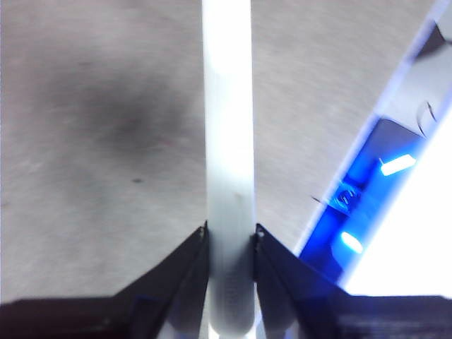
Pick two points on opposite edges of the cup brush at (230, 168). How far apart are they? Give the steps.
True size ≈ 1.7 cm
Opposite edges: (206, 169), (254, 168)
Size in pixels = √((254 - 206)² + (169 - 168)²) = 48 px
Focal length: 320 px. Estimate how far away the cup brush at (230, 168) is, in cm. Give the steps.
Depth = focal length × true size / size in pixels = 320 × 1.7 / 48 = 11.3 cm
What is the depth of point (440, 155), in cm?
26.1
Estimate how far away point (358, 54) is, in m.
0.279
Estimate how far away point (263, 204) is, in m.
0.276
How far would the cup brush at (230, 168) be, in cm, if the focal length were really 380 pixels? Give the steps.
Depth = focal length × true size / size in pixels = 380 × 1.7 / 48 = 13.5 cm
